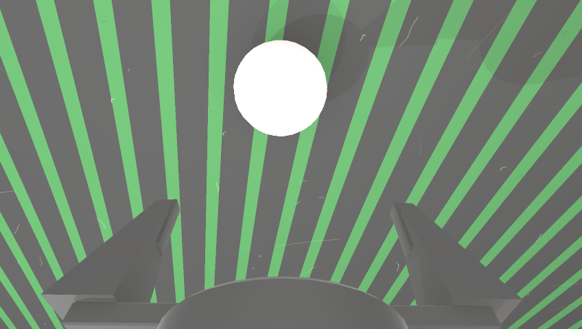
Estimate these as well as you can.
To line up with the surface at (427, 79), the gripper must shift right.
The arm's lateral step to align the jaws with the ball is 0.003 metres to the left.
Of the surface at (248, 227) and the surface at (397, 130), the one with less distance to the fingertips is the surface at (397, 130).
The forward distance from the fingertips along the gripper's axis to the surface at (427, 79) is 0.116 metres.
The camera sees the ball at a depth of 0.163 metres.
